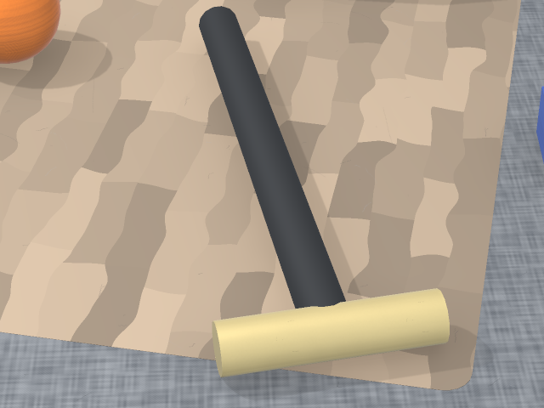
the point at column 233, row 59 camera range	88 cm
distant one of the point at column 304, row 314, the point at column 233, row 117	the point at column 233, row 117
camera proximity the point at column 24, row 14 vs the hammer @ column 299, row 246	the hammer @ column 299, row 246
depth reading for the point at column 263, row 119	83 cm
